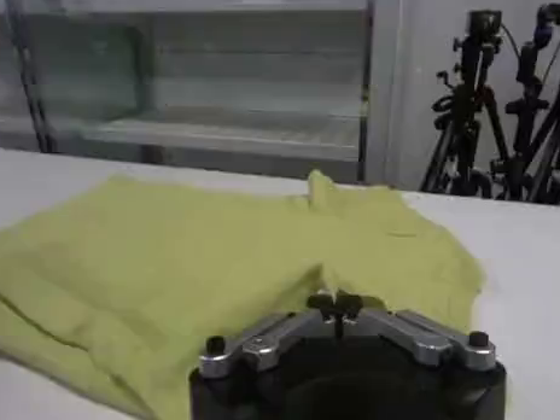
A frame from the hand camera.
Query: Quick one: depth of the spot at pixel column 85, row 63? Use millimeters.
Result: roughly 1325 mm
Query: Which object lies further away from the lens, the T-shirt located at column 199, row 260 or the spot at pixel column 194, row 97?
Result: the spot at pixel column 194, row 97
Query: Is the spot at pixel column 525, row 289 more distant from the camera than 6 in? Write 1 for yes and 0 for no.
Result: 1
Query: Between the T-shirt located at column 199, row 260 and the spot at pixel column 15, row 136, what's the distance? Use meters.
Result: roughly 1.378 m
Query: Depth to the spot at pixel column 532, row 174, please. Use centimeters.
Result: roughly 100.8 cm
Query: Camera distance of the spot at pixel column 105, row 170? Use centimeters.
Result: roughly 68.6 cm
